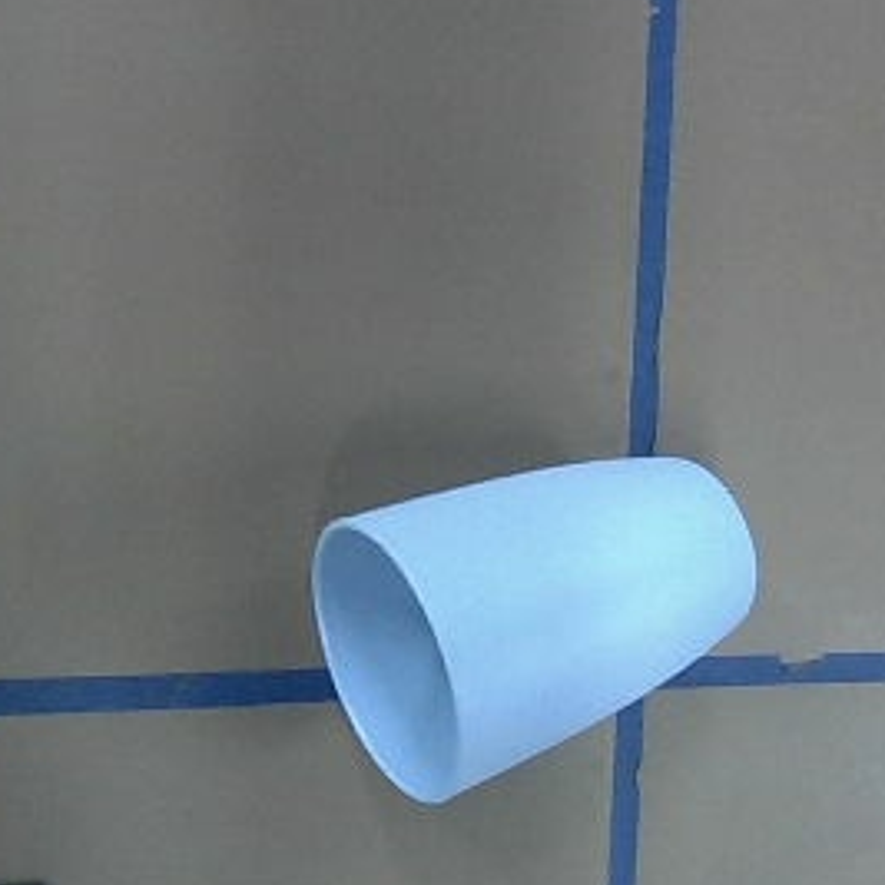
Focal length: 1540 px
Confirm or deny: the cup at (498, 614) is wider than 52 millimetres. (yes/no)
Yes
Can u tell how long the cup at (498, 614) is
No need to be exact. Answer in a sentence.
It's 121 millimetres long.
